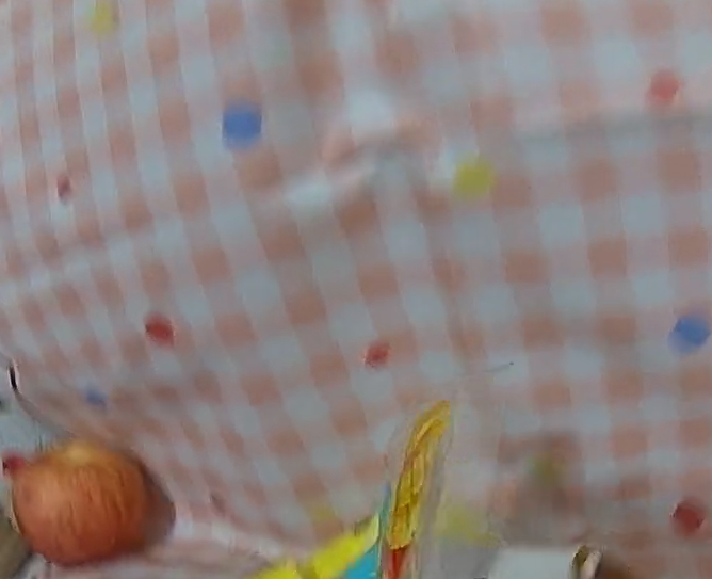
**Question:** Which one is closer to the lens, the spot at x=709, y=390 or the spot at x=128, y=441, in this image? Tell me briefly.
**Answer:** The spot at x=709, y=390, it seems.

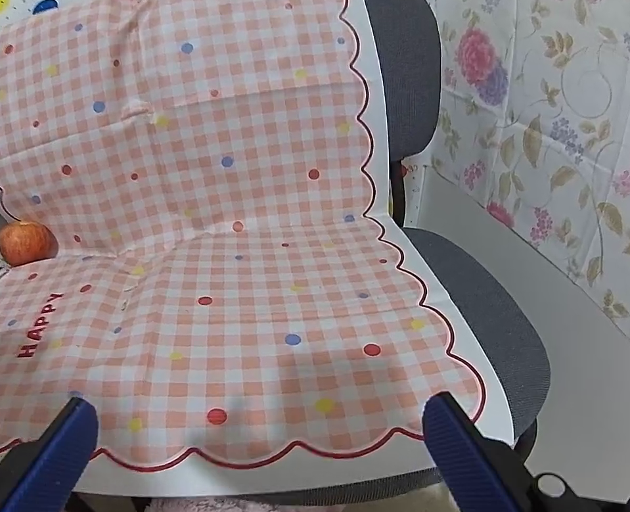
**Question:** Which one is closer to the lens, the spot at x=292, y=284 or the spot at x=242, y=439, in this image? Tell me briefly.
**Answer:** The spot at x=242, y=439, it seems.

